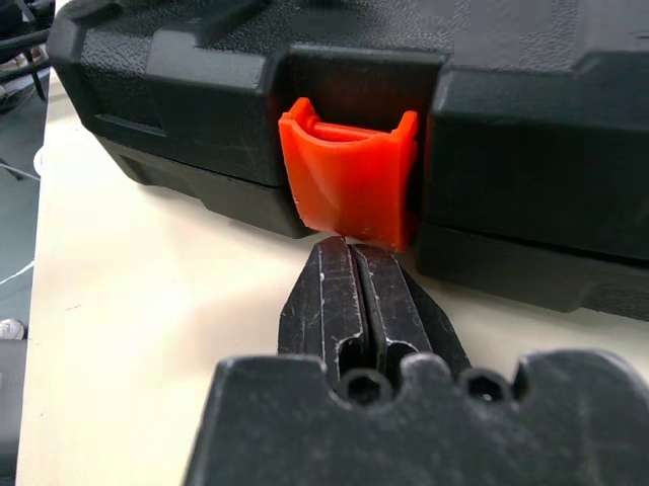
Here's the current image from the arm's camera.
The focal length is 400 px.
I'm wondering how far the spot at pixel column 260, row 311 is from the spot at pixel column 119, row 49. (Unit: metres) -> 0.074
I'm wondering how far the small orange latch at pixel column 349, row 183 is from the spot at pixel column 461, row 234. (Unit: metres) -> 0.026
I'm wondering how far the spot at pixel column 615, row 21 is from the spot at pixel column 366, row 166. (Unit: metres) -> 0.045
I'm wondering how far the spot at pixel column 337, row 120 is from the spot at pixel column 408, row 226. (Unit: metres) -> 0.027
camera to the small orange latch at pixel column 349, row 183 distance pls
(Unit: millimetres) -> 76
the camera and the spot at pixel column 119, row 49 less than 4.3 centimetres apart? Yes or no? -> no
